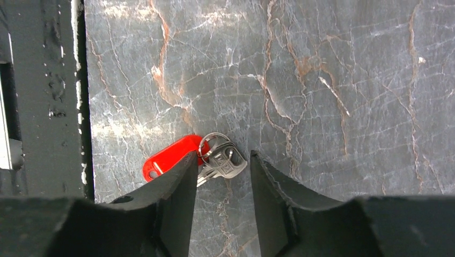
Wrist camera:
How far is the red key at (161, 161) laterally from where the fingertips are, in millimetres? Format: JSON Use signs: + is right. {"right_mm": -41}
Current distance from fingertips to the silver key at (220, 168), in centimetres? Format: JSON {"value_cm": 1.1}
